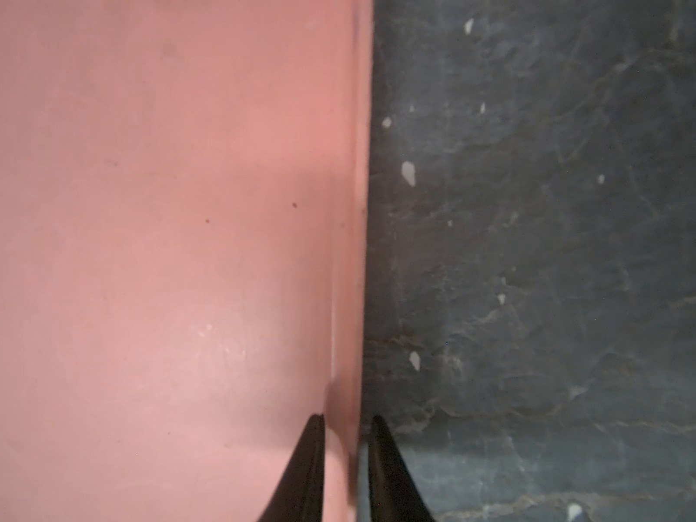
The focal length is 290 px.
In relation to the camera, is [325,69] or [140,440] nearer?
[325,69]

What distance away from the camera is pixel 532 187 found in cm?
8.6

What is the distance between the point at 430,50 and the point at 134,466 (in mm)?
163

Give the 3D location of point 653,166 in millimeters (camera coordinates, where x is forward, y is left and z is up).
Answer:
(83, -86, 25)

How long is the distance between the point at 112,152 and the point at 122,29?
0.031 metres

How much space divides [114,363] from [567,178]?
154 millimetres

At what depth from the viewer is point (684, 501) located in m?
0.102

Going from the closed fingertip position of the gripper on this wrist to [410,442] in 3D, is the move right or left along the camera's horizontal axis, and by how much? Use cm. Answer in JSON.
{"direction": "right", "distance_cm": 2.4}

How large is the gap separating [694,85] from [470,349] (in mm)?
89

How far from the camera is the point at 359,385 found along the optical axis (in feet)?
0.322

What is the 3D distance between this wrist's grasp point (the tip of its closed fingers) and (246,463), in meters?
0.041

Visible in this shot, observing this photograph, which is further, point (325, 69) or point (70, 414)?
point (70, 414)

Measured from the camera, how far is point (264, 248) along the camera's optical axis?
9.0cm

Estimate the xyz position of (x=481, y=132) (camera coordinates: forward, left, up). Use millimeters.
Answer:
(83, -38, 34)

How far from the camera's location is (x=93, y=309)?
9.6 cm

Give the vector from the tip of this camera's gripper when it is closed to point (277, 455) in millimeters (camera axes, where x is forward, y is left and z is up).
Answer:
(10, 23, -15)

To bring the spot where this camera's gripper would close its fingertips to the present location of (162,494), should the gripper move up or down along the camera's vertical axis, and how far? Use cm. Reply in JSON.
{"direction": "down", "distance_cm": 3.2}

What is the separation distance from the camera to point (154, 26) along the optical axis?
0.259ft

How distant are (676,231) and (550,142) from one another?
4.5 centimetres

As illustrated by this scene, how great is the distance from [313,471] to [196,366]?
0.053 m

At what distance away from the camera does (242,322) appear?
0.311 ft

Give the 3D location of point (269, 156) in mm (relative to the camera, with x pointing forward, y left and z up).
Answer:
(84, 23, 28)

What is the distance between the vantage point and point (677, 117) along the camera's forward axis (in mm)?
80

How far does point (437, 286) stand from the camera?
0.305 ft
